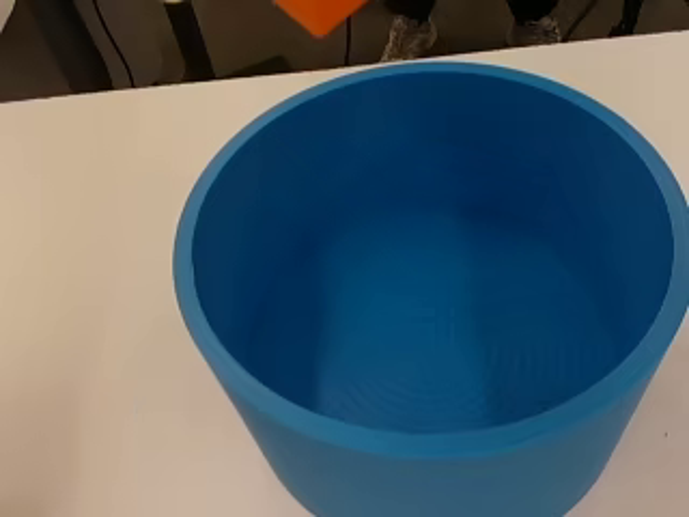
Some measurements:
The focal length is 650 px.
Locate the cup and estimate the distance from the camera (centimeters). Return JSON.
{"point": [431, 313], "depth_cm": 31}
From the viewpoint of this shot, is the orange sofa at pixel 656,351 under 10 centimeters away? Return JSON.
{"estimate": null}
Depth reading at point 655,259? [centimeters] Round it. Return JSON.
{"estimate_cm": 22}
